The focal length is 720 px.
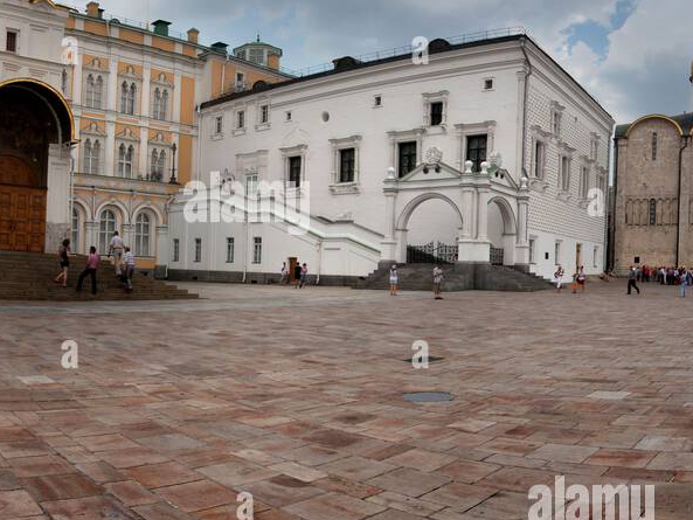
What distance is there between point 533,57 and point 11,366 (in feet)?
120

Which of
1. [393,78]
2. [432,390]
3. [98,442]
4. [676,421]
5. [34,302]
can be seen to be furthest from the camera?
[393,78]

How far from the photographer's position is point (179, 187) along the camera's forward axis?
4816cm

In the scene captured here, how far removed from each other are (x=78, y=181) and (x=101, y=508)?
41.3 metres

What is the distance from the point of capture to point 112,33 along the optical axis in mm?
45711

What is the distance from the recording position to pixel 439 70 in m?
41.8

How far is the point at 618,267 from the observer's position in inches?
2529

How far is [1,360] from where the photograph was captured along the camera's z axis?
947 cm

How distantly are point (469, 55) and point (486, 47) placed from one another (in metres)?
1.02

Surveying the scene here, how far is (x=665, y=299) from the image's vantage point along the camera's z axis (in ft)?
105

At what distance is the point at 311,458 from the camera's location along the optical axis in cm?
582

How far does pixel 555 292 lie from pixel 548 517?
3272cm

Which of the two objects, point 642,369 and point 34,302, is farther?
point 34,302

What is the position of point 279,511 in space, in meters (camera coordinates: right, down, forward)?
(-0.44, 1.61, 4.59)

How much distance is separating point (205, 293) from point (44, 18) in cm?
1394

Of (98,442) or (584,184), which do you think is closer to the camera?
(98,442)

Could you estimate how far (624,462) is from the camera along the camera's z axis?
6069 mm

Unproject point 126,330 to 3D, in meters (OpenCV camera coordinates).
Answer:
(-4.45, 1.42, 14.05)

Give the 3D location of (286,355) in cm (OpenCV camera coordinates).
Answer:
(-98, 152, 1138)

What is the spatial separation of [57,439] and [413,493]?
2981 millimetres

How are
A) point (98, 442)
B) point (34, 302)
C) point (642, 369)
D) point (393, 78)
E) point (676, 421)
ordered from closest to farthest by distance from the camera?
point (98, 442) → point (676, 421) → point (642, 369) → point (34, 302) → point (393, 78)

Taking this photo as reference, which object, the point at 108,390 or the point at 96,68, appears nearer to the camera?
the point at 108,390

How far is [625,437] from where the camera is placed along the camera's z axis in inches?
269
